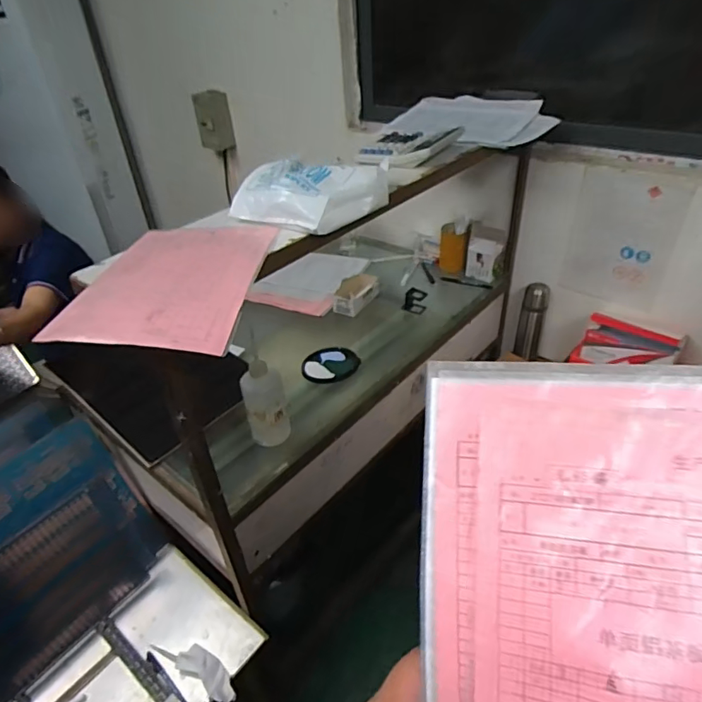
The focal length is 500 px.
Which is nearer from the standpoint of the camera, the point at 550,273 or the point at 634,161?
the point at 634,161

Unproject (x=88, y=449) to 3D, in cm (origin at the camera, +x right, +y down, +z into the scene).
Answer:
(-50.9, 19.0, 94.9)

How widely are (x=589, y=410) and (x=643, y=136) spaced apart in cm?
109.5

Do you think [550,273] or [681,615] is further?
[550,273]

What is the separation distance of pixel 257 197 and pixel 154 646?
2.669 ft

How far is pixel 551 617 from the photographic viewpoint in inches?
9.04

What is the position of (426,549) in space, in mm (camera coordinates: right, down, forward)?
(38, 101, 256)

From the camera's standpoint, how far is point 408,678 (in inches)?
9.85

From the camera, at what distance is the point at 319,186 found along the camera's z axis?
0.733m

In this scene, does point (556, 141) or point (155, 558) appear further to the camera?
point (556, 141)

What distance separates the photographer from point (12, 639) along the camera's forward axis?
32.59 inches

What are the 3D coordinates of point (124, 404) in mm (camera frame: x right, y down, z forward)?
(-449, 107, 975)

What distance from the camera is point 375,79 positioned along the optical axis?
1.421m

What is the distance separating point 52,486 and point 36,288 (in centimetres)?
49.9

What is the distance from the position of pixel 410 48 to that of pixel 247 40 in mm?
590

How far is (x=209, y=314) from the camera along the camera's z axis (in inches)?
22.00

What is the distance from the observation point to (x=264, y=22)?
5.181 feet

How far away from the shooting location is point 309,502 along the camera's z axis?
960 mm

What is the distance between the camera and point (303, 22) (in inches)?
63.31

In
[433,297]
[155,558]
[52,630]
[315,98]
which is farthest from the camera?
[315,98]

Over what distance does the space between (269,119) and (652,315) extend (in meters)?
1.341

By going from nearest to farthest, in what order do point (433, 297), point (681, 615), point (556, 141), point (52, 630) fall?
1. point (681, 615)
2. point (52, 630)
3. point (556, 141)
4. point (433, 297)

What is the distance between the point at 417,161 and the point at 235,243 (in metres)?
0.383
